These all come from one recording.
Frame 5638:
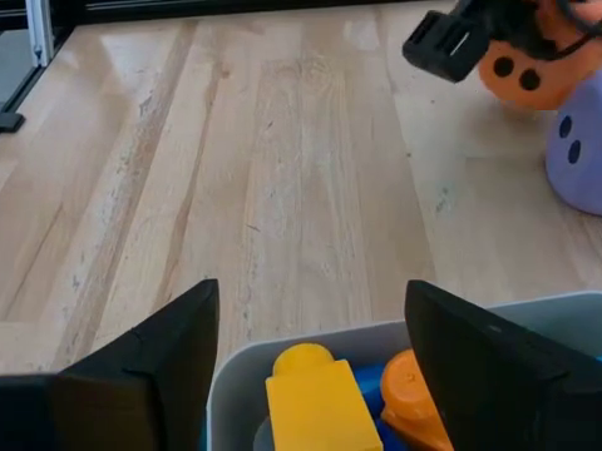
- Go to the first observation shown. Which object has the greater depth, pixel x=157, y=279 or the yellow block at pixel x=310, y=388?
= pixel x=157, y=279
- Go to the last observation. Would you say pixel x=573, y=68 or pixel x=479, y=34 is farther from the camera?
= pixel x=573, y=68
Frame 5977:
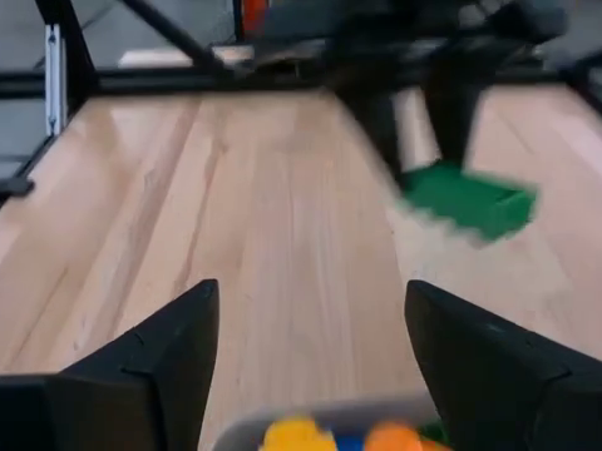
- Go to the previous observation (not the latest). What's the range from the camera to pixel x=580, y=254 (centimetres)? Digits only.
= 28.9
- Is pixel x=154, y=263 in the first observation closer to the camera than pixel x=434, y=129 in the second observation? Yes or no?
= no
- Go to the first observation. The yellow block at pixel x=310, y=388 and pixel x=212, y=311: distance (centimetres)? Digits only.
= 6.7
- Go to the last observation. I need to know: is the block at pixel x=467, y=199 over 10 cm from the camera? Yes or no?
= yes
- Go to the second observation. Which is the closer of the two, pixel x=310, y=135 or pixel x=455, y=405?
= pixel x=455, y=405
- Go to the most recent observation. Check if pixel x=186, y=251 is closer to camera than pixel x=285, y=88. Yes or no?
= yes
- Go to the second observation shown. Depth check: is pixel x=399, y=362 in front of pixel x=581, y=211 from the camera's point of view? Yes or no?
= yes
